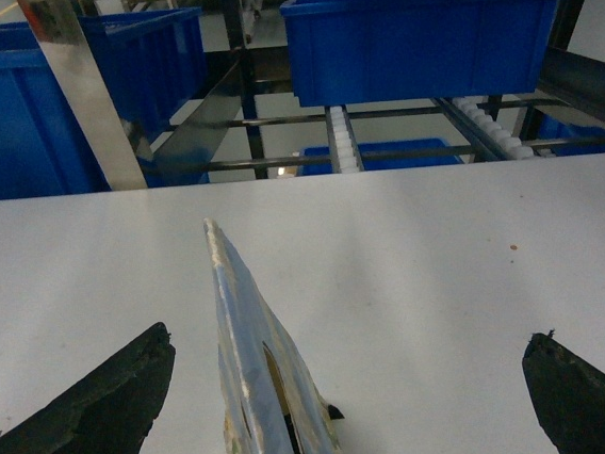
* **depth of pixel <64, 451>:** 63 mm
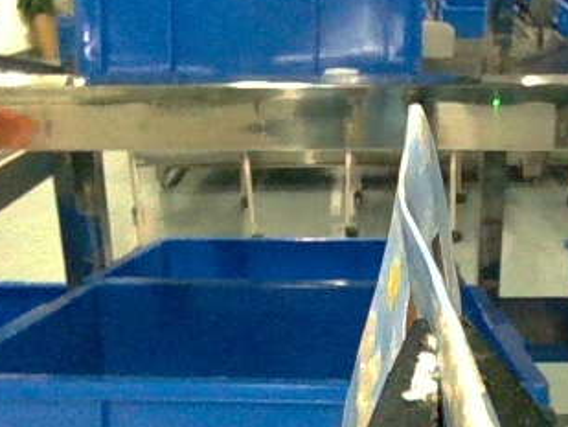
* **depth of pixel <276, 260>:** 1203 mm
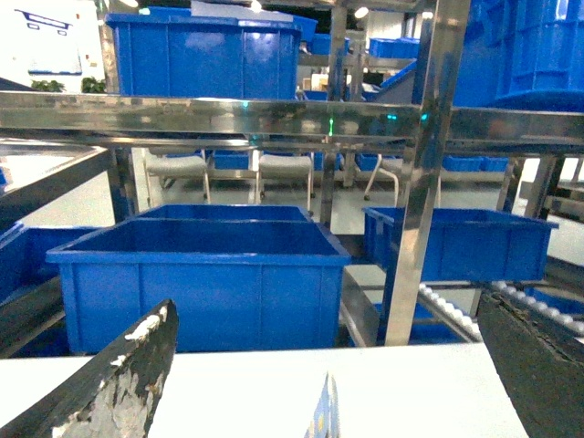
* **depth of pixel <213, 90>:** 693 mm
